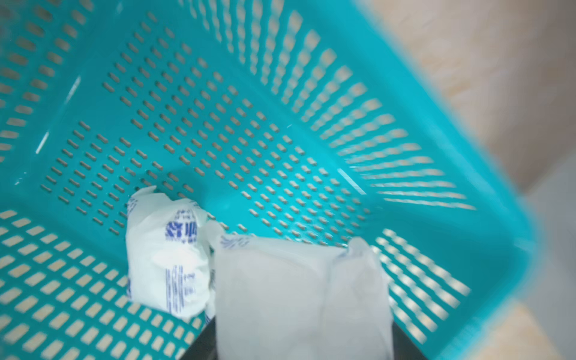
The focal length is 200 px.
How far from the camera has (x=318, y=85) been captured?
4.81 inches

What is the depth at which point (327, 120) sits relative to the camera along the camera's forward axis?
14.8 cm

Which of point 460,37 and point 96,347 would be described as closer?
point 96,347

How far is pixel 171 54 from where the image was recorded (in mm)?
161

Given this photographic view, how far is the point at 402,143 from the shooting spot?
4.48 inches

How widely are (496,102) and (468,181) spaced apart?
0.557 ft

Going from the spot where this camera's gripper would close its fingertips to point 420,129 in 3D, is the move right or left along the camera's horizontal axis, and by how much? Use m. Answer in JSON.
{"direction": "right", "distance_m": 0.060}

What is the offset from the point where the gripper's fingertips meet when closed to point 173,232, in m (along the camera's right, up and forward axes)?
(-0.089, 0.021, 0.052)

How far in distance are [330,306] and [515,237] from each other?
124 millimetres

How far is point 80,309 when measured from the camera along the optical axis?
0.15 metres

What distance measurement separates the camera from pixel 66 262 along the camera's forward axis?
16.2 centimetres

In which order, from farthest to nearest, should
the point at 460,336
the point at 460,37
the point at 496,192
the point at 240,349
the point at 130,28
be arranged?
the point at 460,37
the point at 130,28
the point at 460,336
the point at 496,192
the point at 240,349

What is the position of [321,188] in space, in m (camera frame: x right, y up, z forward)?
(0.027, 0.001, 0.199)

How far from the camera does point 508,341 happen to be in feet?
0.88

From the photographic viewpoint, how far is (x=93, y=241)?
0.595 ft

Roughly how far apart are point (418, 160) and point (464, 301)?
9.6 centimetres

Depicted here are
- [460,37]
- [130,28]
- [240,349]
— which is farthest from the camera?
[460,37]

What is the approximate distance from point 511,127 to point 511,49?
69 mm

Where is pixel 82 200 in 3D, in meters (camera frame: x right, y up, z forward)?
(-0.185, -0.008, 0.175)

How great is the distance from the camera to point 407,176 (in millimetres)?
138

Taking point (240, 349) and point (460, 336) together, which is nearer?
point (240, 349)

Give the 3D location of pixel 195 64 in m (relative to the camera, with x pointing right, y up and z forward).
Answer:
(-0.081, 0.097, 0.165)

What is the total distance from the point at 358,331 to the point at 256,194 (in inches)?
5.73

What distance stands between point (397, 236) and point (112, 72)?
27.5 centimetres

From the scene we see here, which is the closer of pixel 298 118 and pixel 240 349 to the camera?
pixel 240 349

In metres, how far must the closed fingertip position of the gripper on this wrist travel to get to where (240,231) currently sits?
0.12

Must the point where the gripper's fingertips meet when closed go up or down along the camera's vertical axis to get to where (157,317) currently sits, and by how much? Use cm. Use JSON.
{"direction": "down", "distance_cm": 5.4}
